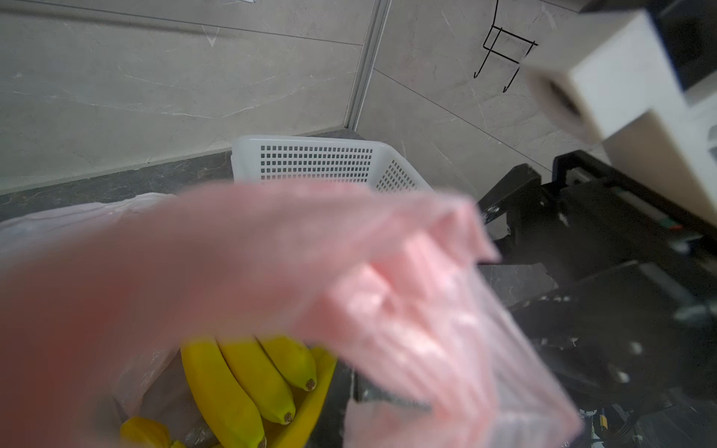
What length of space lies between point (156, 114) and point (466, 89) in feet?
2.311

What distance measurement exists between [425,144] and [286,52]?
17.78 inches

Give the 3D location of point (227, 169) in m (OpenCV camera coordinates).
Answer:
(-0.280, -0.089, 0.538)

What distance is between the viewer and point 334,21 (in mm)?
658

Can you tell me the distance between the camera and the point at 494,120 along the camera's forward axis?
0.639 meters

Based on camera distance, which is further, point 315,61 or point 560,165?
point 315,61

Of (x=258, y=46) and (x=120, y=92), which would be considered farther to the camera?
(x=258, y=46)

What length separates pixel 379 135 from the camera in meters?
0.880

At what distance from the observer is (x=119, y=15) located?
14.77 inches

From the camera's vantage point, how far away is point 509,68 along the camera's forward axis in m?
0.585

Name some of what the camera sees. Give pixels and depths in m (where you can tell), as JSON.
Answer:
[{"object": "blurred pink film", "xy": [271, 252]}, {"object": "bananas", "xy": [239, 379], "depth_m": 0.230}]

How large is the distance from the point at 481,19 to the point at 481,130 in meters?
0.237

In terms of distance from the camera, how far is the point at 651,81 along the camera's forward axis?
0.226ft

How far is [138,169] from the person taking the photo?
465mm

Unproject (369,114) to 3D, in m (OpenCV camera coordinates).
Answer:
(0.041, -0.324, 0.878)

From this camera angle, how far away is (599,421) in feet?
1.235

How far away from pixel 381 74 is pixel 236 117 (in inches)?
18.38

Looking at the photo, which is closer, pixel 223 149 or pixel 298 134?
pixel 223 149
